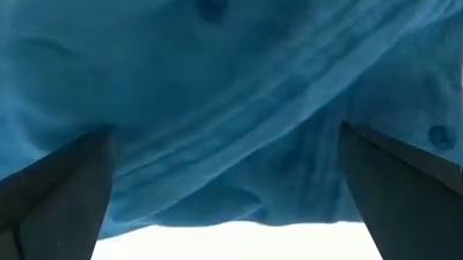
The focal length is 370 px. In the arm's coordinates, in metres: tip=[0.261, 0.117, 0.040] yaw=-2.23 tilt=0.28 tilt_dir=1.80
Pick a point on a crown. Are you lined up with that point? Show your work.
Crown: pixel (227, 209)
Going straight down, the gripper lands at: (241, 126)
Offset right in the picture ~ -0.002 m
Offset up in the picture ~ -0.033 m
Picture right, in the arm's axes = (cos(yaw), sin(yaw)) = (cos(-2.23), sin(-2.23)) = (-0.612, -0.790)
Picture up, in the arm's axes = (-sin(yaw), cos(yaw)) = (0.790, -0.612)
Move = offset right * picture right + offset up * picture up = -0.002 * (-0.612, -0.790) + (-0.033) * (0.790, -0.612) = (-0.025, 0.022) m
Goal = tip + move = (0.261, 0.117) + (-0.025, 0.022) = (0.236, 0.139) m
Distance to move = sqrt((-0.025)**2 + 0.022**2) = 0.033 m
Lined up (within 0.02 m)? 0.033 >= 0.02, so no
